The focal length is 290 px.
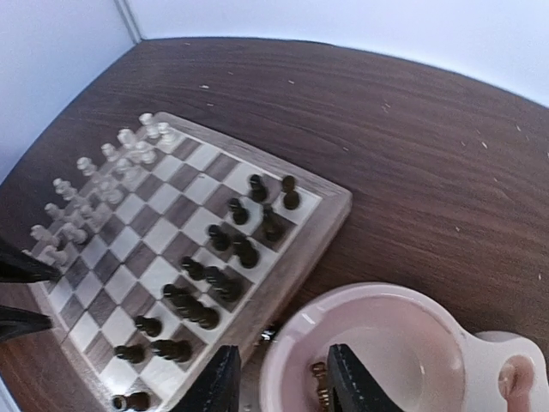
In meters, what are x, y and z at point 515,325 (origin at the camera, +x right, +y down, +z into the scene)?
(0.213, 0.109, 0.184)

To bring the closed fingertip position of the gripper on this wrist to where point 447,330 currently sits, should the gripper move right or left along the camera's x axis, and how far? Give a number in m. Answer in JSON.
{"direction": "right", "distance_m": 0.110}

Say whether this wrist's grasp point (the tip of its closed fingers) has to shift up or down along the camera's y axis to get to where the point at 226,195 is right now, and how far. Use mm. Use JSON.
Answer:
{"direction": "up", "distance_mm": 63}

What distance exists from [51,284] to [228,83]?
0.37 meters

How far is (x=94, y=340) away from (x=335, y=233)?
24.5cm

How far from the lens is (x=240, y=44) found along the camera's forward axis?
19.87 inches

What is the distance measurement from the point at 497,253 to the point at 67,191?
45.1cm

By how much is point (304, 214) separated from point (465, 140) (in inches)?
9.14

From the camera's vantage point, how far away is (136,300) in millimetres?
225

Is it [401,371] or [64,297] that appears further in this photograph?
[64,297]

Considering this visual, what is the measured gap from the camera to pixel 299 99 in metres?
0.38

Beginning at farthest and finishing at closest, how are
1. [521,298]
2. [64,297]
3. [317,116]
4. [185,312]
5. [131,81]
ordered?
[131,81] > [317,116] > [64,297] > [521,298] > [185,312]

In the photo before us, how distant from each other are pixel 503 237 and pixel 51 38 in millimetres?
881

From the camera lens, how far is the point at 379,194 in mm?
280

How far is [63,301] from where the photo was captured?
23.0cm

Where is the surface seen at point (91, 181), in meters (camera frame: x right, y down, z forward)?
(-0.240, -0.029, 0.318)

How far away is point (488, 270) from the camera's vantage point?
21.8cm

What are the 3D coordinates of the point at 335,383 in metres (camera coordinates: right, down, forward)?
(0.018, 0.057, 0.079)

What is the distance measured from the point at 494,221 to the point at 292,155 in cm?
23.3

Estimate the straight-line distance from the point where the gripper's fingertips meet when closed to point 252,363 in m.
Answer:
0.14

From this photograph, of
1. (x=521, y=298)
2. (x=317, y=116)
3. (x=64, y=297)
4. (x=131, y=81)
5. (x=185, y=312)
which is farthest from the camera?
(x=131, y=81)

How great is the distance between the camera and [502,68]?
1.142ft

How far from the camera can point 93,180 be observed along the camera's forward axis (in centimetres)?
29.2

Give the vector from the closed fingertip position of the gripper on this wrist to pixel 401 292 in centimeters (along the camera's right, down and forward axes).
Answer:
(8.0, 0.4, 8.4)

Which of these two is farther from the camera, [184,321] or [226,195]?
[226,195]

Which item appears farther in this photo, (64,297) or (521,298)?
(64,297)

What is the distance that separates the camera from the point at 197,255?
243 millimetres
